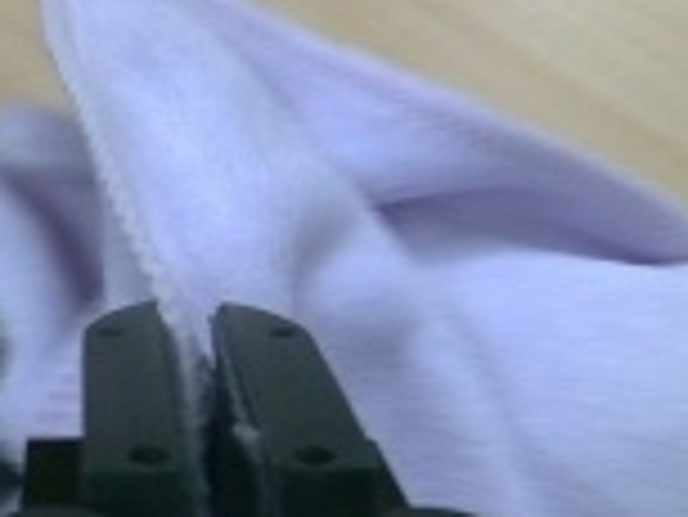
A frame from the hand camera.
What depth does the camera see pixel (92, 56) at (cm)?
Its depth is about 14.6 centimeters.

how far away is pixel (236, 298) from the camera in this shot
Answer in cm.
12.1 centimeters or so.

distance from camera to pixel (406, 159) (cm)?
The camera is 17.9 centimeters from pixel (406, 159).

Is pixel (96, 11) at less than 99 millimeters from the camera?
no

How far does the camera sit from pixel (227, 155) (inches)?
Pixel (227, 155) sits about 5.6 inches away.

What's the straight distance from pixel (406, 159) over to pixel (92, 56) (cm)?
roughly 6.0 centimeters

